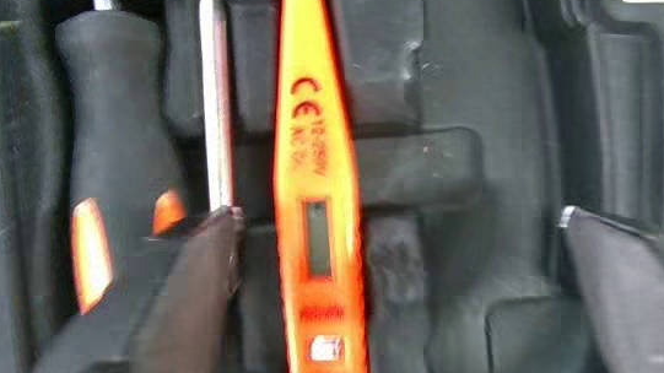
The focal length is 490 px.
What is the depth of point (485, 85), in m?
0.118
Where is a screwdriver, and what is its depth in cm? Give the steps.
Location: (317, 178)
Edges: (274, 176), (356, 172)
Size in the image = sqrt((356 - 274)^2 + (176 - 172)^2) = 82 px
Physical size ≈ 1.7 cm
Distance from the camera = focal length * physical size / size in the image = 490 * 1.7 / 82 = 10.2 cm
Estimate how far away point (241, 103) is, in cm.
10.3
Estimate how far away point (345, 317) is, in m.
0.100
